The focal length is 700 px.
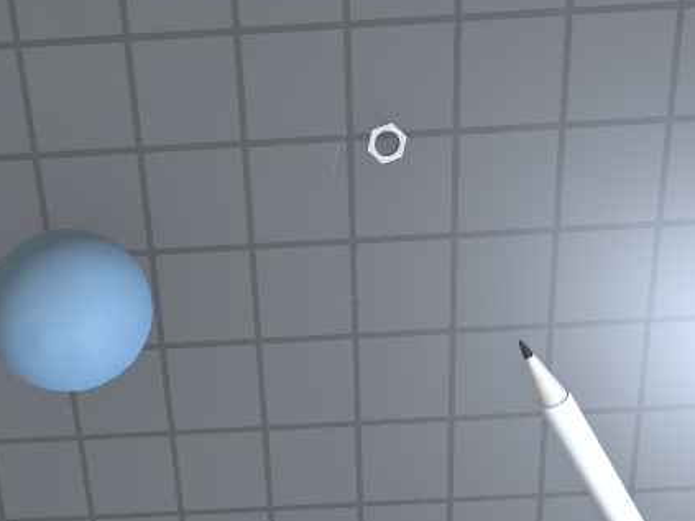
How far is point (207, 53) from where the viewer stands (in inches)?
7.44

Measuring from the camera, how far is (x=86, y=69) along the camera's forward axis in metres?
0.187

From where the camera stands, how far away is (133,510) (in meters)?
0.221

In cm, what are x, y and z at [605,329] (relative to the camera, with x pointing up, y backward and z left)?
(-2.1, -21.9, -7.8)

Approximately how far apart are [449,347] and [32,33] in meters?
0.149

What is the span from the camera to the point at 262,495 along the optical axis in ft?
0.733

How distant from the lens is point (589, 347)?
8.67 inches

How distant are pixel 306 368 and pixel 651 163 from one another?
115 millimetres

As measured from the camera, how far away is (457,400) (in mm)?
221

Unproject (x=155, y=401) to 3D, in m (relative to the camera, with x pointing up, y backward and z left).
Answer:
(-0.044, -0.212, 0.060)

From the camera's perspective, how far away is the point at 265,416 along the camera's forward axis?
217 mm

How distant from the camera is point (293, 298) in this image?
0.682 feet
